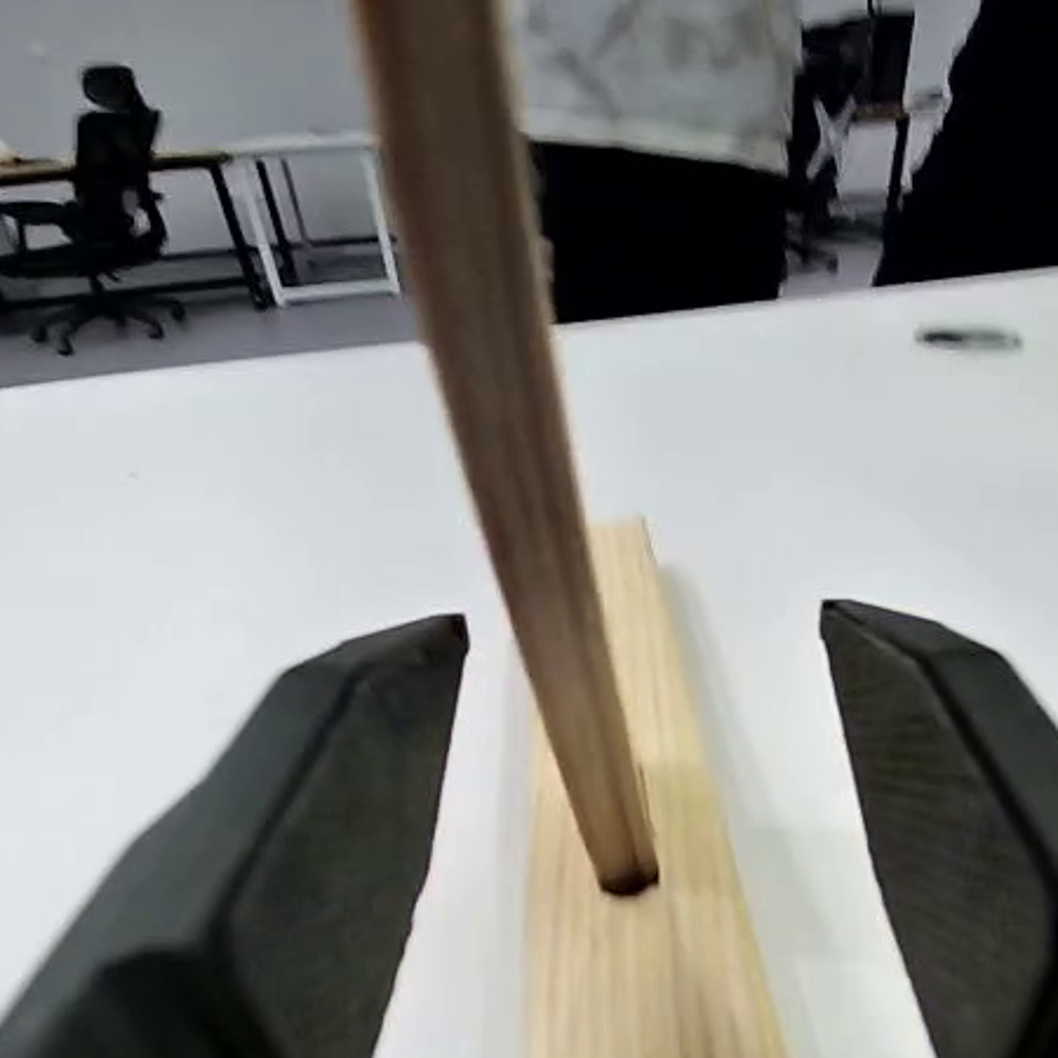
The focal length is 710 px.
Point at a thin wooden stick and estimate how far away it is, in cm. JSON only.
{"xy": [438, 69], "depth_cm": 4.4}
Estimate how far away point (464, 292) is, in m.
0.057
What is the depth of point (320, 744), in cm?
6.3
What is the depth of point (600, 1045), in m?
0.108
